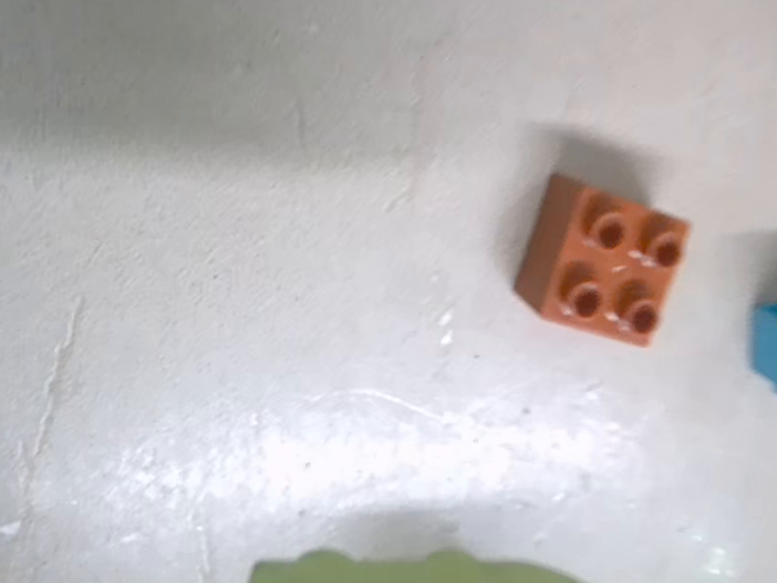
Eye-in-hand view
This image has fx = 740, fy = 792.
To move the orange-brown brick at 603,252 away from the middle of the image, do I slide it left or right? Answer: right
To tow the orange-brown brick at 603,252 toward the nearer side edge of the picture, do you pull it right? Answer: yes
